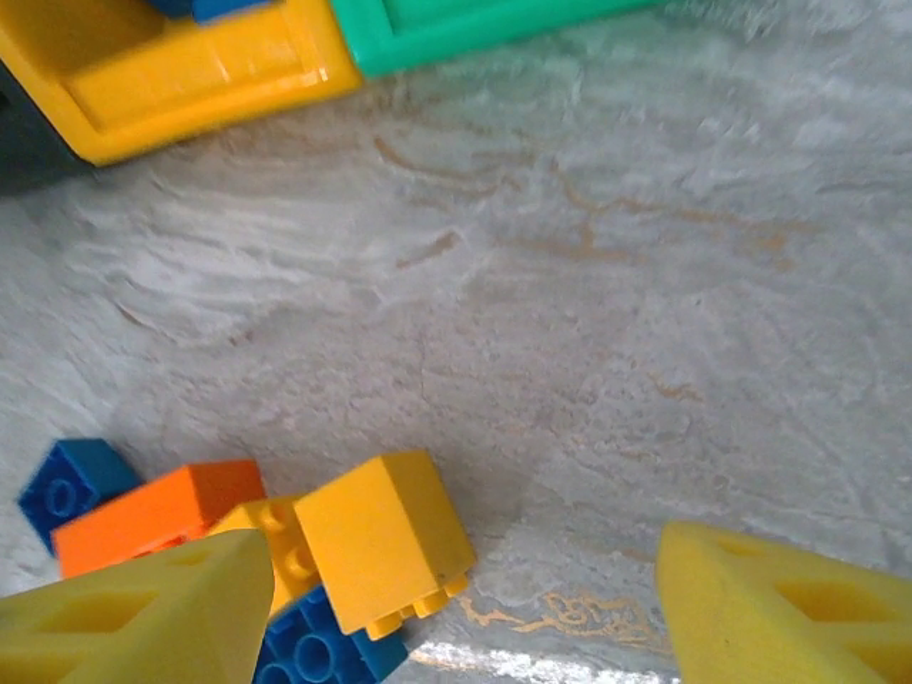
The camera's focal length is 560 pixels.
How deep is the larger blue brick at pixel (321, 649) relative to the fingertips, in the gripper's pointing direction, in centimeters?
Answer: About 4.0 centimeters, forward only.
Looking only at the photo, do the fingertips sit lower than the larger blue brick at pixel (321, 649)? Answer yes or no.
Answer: No.
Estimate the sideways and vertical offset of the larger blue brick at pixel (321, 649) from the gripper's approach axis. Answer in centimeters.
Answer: Move 4.1 centimeters to the left and 8.0 centimeters down.
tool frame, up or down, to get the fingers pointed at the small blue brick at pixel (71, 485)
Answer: To aim directly at the small blue brick at pixel (71, 485), the end effector must shift, in its own frame, down.
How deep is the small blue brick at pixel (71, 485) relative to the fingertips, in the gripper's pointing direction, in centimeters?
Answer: About 9.3 centimeters, forward only.
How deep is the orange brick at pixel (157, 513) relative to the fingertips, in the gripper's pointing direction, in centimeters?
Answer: About 6.7 centimeters, forward only.
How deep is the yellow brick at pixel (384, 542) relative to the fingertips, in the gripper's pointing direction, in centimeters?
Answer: About 4.2 centimeters, forward only.
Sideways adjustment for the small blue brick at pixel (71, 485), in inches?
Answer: Looks like 5.7 inches to the left.
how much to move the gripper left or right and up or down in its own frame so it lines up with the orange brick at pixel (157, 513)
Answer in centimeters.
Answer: Aligning the claw with the orange brick at pixel (157, 513) in gripper coordinates takes 9.6 centimeters to the left and 5.2 centimeters down.
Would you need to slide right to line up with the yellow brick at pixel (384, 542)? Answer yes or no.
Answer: No
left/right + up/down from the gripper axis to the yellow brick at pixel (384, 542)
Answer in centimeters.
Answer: Aligning the claw with the yellow brick at pixel (384, 542) in the gripper's frame takes 2.1 centimeters to the left and 3.9 centimeters down.
